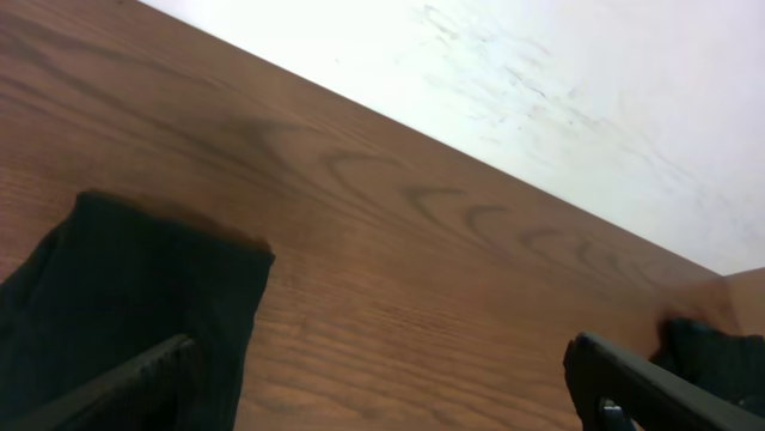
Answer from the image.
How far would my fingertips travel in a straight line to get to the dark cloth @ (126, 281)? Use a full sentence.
The dark cloth @ (126, 281) is located 25.2 cm from the end effector's fingertips.

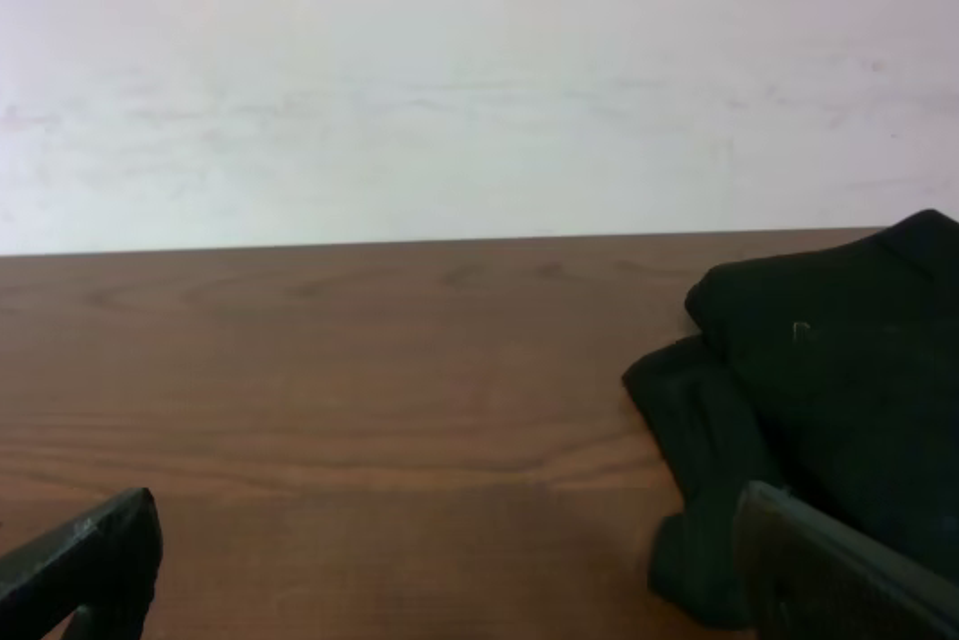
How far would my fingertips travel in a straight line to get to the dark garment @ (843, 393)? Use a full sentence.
The dark garment @ (843, 393) is located 27.5 cm from the end effector's fingertips.

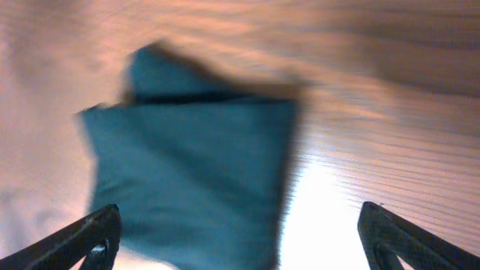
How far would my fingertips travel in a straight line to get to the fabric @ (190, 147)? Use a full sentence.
The fabric @ (190, 147) is located 12.9 cm from the end effector's fingertips.

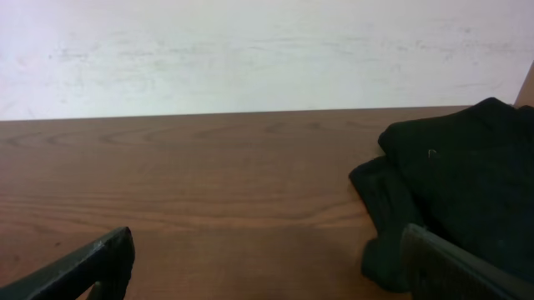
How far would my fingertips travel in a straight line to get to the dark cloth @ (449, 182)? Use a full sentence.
The dark cloth @ (449, 182) is located 27.4 cm from the end effector's fingertips.

